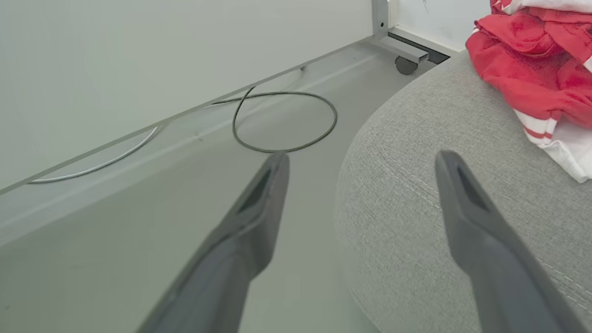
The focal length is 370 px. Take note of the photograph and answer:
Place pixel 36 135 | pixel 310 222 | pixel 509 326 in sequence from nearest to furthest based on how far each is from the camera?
1. pixel 509 326
2. pixel 310 222
3. pixel 36 135

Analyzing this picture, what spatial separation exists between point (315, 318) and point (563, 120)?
14.95 inches

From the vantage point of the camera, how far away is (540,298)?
58 mm

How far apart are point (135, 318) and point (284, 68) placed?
2.024 ft

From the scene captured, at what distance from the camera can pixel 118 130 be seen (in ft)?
2.564

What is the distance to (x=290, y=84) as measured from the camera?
3.221 ft

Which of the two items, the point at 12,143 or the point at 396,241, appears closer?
the point at 396,241

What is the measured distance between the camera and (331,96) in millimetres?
935

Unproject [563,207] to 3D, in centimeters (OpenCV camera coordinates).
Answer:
(17.6, 2.8, 21.4)

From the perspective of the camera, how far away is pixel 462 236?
79 millimetres

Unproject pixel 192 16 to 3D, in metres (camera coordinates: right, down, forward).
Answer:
(-0.202, -0.298, 0.750)

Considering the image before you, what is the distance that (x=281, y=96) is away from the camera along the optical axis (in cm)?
96.1

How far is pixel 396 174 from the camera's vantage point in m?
0.288

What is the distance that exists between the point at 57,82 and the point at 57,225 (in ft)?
0.858

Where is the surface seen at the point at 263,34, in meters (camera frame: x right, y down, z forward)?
(-0.073, -0.303, 0.846)

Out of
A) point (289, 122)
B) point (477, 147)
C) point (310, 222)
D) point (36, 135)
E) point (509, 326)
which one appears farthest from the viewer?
point (289, 122)

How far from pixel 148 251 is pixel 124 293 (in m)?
0.077

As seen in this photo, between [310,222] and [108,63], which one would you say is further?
[108,63]

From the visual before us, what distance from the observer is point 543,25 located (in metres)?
0.281

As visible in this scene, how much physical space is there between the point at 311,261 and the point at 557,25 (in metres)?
0.433

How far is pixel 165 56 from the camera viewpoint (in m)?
0.760

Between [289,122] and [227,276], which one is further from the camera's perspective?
[289,122]

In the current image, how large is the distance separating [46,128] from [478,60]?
0.728 metres
